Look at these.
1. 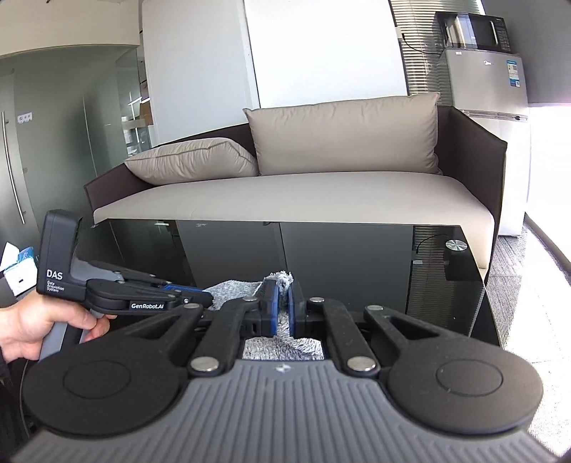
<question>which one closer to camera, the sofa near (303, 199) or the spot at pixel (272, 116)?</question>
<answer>The sofa near (303, 199).</answer>
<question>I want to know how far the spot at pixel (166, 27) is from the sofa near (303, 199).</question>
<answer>About 1983 millimeters.</answer>
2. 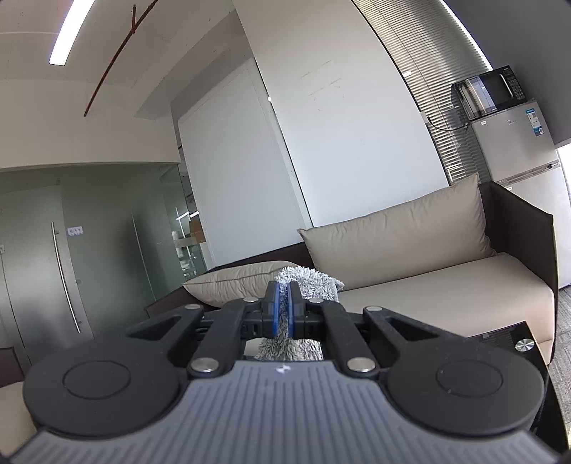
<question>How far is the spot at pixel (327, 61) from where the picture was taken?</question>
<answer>About 1521 millimeters.</answer>
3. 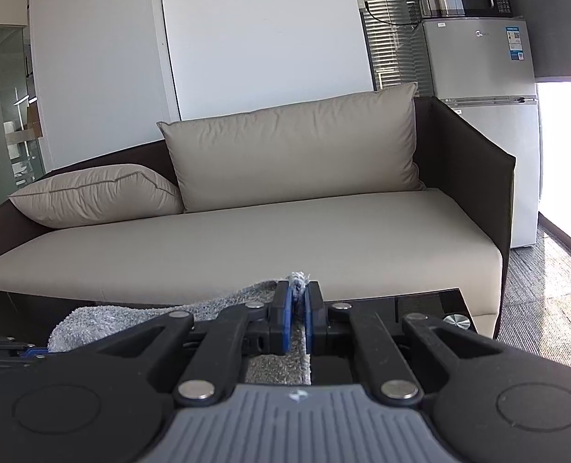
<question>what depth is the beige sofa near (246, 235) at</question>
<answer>About 939 millimeters.</answer>
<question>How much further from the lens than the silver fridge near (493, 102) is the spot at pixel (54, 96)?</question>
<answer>About 473 millimeters.</answer>
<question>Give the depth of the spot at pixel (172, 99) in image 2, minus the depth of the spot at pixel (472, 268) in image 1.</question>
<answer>3000 millimeters.</answer>
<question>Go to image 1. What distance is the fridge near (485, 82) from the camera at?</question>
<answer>About 891 millimeters.</answer>
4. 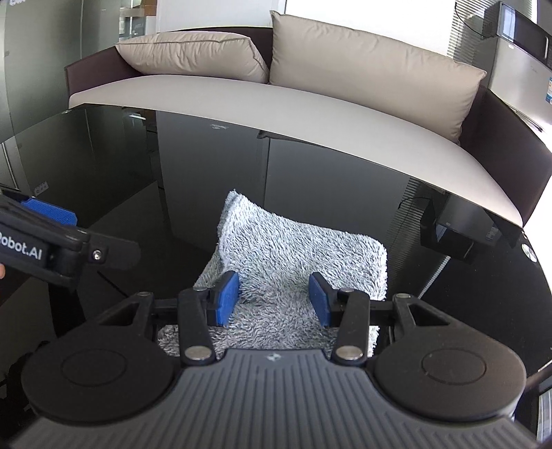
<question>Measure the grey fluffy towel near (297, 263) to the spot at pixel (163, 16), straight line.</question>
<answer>About 2051 millimeters.</answer>
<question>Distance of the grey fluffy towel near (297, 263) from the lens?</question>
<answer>About 173 millimeters.</answer>
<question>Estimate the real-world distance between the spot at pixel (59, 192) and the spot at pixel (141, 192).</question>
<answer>About 130 millimeters.</answer>
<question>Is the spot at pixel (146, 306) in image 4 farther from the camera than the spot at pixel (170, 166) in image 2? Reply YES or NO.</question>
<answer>NO.</answer>
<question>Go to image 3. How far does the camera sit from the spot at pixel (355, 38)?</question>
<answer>About 1249 millimeters.</answer>
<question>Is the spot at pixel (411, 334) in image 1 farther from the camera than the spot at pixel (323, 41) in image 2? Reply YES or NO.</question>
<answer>NO.</answer>
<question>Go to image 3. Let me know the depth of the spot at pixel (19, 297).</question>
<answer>About 709 millimeters.</answer>
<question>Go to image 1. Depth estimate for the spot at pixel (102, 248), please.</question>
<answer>About 629 millimeters.</answer>
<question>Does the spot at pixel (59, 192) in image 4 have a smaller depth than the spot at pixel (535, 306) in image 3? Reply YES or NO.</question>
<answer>YES.</answer>
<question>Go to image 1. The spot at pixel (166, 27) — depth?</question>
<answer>About 1554 millimeters.</answer>
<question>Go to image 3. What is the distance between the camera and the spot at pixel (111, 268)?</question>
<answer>About 878 millimeters.</answer>
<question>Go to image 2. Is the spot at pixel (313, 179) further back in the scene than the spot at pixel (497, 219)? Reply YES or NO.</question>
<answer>YES.</answer>
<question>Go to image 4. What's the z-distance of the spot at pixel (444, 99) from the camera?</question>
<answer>About 784 millimeters.</answer>
